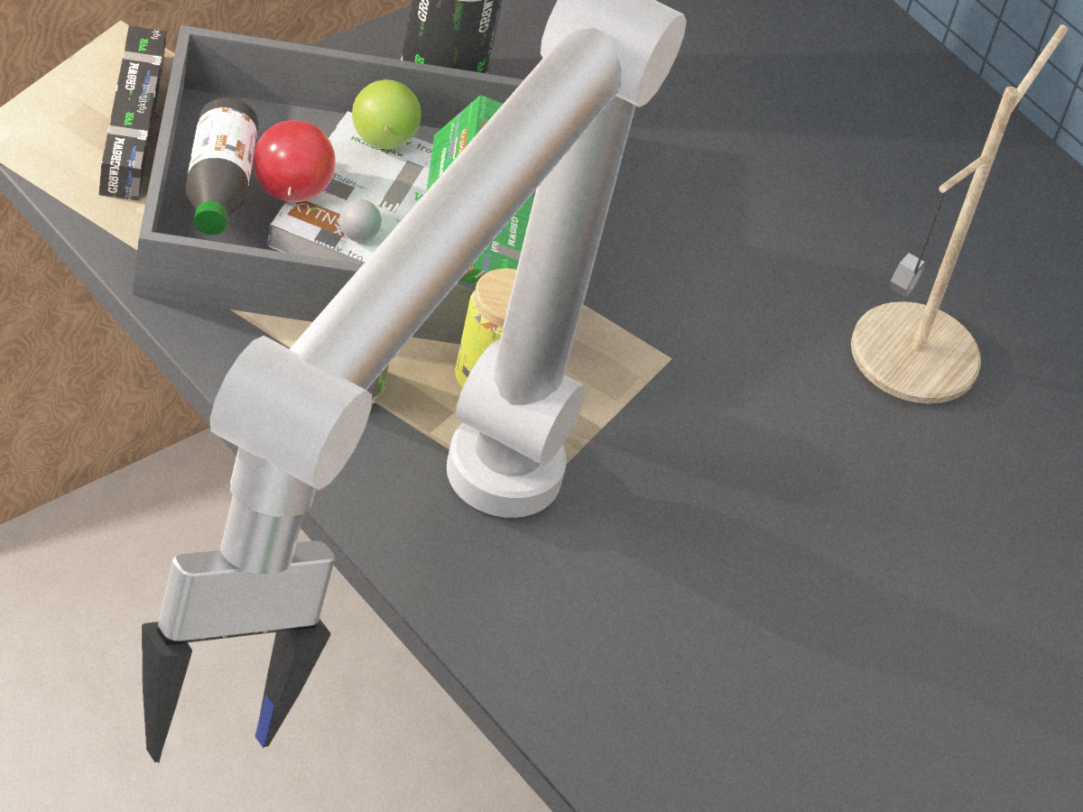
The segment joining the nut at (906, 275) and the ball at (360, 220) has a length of 0.5 meters.
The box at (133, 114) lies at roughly 3.1 meters from the camera.
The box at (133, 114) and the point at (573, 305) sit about 0.6 meters from each other.
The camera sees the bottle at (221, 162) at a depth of 2.9 meters.
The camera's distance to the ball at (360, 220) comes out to 3.0 meters.
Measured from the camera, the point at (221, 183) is 2.9 meters away.
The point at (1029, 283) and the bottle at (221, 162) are 0.8 meters apart.
